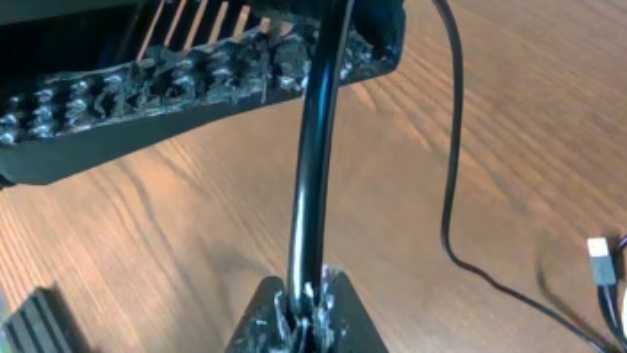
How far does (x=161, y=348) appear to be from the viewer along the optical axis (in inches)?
22.70

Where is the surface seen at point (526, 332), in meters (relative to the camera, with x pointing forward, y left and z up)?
(0.456, -0.160, -0.117)

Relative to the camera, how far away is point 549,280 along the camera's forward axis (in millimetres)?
463

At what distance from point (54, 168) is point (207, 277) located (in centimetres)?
49.2

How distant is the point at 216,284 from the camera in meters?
0.578

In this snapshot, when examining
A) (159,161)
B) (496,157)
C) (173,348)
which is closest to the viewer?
(496,157)

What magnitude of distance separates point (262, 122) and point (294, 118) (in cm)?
3.9

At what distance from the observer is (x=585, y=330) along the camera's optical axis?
0.442m

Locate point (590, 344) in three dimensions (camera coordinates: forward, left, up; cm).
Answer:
(43.6, -19.9, -12.0)

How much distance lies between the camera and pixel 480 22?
1.875 ft

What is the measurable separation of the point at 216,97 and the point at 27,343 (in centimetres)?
62.5

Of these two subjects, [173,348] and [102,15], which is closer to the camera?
[102,15]

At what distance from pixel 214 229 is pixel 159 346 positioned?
0.410ft

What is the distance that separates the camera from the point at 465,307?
0.480 meters

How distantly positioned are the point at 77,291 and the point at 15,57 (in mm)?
598

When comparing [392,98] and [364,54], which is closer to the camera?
[364,54]

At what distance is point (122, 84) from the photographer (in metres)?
0.098

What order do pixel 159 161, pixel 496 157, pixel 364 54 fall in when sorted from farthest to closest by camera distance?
pixel 159 161, pixel 496 157, pixel 364 54

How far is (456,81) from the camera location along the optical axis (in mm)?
547

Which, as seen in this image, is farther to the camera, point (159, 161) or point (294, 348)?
point (159, 161)

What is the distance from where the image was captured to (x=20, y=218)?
72.9cm

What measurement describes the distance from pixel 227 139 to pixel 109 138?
1.789 ft

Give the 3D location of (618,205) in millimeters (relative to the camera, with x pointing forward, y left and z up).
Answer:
(463, -237, -22)
